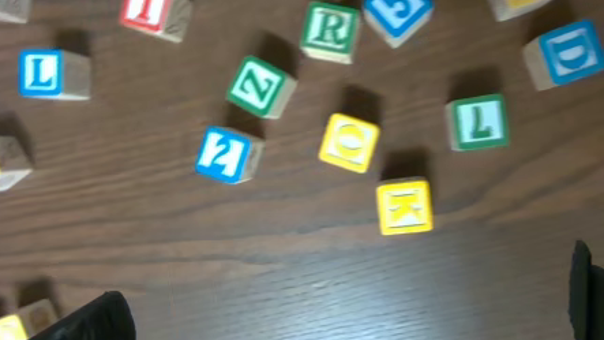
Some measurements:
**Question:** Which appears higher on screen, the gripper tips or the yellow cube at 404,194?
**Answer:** the yellow cube at 404,194

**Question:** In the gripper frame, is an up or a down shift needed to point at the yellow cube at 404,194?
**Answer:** down

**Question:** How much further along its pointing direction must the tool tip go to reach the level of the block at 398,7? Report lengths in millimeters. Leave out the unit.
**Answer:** 204

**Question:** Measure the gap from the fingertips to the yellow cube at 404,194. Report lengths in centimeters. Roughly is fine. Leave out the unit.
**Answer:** 18

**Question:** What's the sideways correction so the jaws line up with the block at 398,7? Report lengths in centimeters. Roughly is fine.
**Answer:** right by 3

